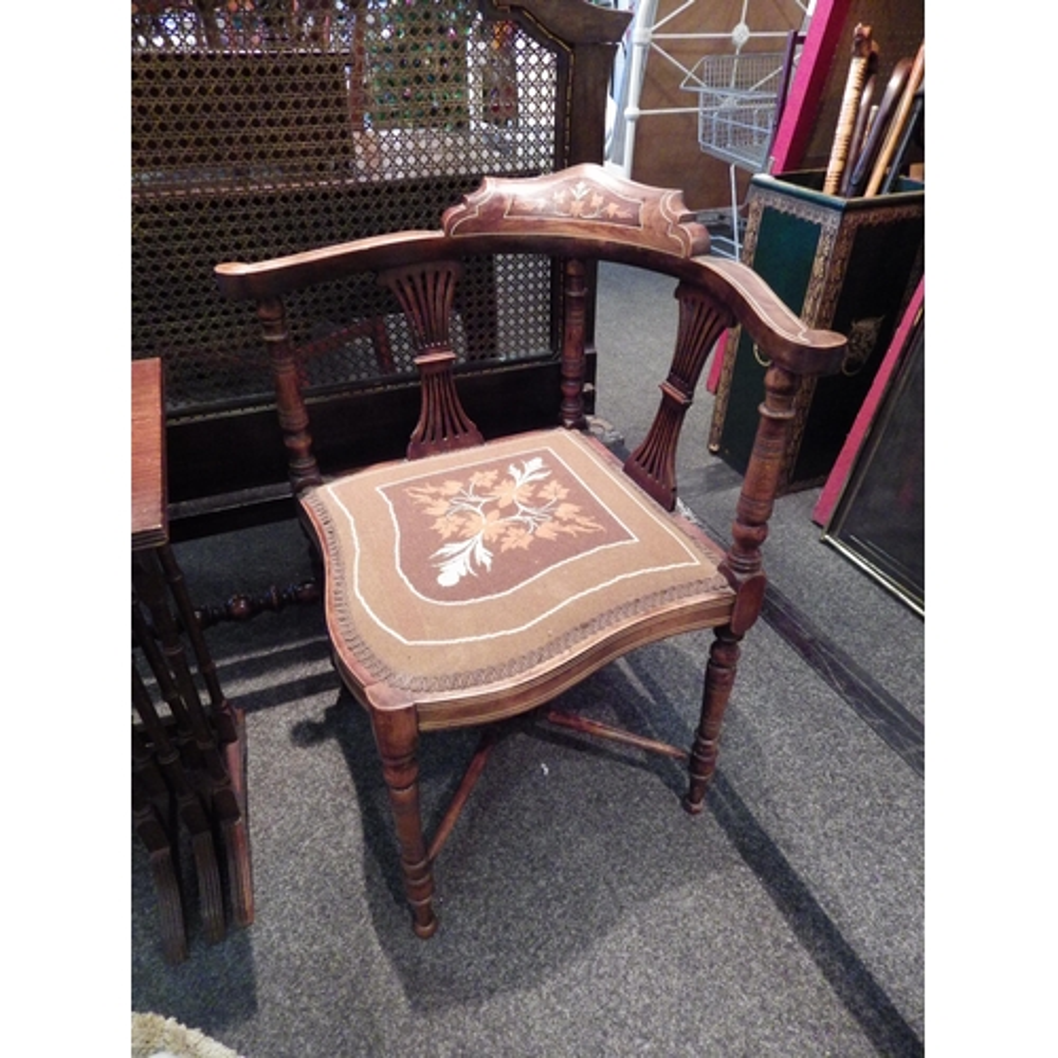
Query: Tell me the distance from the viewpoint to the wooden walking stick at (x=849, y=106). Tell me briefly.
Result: The camera is 1461 mm from the wooden walking stick at (x=849, y=106).
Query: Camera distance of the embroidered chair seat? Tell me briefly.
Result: It's roughly 948 mm from the lens.
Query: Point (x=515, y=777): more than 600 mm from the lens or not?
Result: yes
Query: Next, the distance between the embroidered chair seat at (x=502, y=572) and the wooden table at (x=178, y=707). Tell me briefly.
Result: Close to 388 mm.
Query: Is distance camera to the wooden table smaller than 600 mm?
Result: no
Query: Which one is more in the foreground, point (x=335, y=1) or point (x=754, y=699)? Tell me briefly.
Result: Point (x=335, y=1), I think.
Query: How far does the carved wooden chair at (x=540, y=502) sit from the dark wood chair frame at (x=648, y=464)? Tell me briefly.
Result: Around 155 mm.
